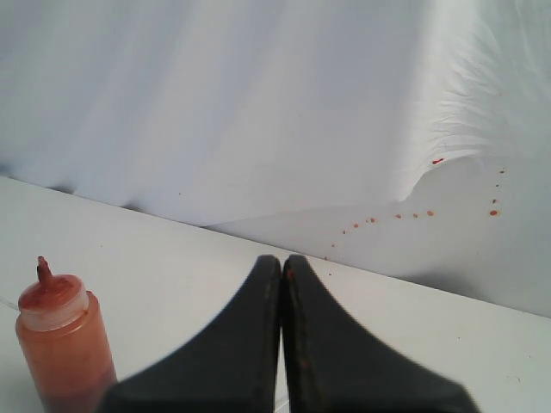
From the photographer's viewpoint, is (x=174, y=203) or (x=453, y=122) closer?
(x=453, y=122)

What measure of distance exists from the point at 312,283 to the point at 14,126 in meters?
1.050

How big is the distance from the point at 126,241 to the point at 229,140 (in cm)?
27.5

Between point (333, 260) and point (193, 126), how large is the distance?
33.2 centimetres

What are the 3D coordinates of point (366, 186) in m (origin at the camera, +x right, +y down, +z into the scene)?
(0.132, -0.003, 0.611)

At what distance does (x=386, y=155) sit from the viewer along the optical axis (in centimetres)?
55.1

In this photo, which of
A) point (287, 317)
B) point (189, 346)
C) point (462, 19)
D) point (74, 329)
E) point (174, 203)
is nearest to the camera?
point (189, 346)

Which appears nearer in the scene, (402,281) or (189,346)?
(189,346)

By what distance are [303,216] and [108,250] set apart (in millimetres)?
351

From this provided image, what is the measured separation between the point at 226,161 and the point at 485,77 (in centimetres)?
40.5

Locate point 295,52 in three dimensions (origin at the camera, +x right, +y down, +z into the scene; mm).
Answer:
(29, -186, 583)

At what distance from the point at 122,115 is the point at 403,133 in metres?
0.519

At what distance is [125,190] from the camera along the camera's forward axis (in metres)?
0.876

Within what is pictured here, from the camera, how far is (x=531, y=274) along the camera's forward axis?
1.957 ft

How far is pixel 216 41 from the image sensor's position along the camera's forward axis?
640mm

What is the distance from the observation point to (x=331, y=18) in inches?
21.08

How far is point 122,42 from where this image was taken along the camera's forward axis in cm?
72.3

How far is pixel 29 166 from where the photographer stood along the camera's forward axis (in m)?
0.992

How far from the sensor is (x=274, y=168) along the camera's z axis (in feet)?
2.248

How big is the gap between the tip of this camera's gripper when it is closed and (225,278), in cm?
58.0

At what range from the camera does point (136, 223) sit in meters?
0.844

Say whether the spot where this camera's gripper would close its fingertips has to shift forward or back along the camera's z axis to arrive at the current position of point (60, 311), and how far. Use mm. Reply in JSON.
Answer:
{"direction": "forward", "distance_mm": 252}

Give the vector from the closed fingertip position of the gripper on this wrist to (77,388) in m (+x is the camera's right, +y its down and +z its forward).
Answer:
(-0.186, 0.153, 0.280)

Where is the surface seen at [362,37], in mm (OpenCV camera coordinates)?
(107, -184, 521)

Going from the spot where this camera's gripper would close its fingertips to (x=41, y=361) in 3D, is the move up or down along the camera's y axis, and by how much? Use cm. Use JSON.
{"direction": "down", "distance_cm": 12.0}

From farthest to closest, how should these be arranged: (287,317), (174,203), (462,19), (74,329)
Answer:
(174,203) > (462,19) > (74,329) > (287,317)

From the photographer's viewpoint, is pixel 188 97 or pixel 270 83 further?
pixel 188 97
